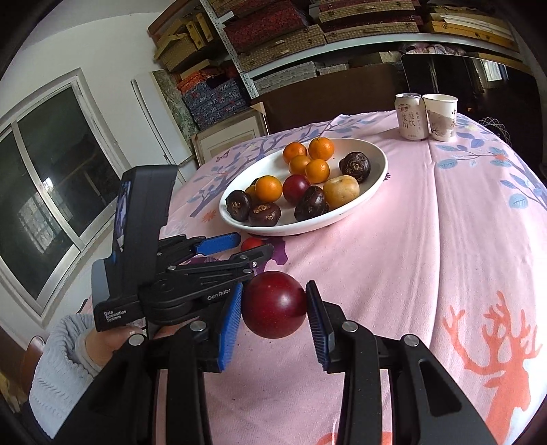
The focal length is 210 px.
Give me the depth of the point at column 135, row 304. Measure in inches. No need to be exact.
Answer: 4 in
Let me know the depth of the point at column 144, row 308. Measure in inches. No need to be exact.
Answer: 4 in
Which has more distance from the camera: the point at column 242, row 211 or the point at column 358, row 143?
Answer: the point at column 358, row 143
Quick one: the point at column 278, row 106 or the point at column 367, row 152, which is farther out from the camera?
Answer: the point at column 278, row 106
How much distance lies between the point at column 367, row 152 and the point at column 144, row 308, point to point, in inches? No need to be exact.
Answer: 13 in
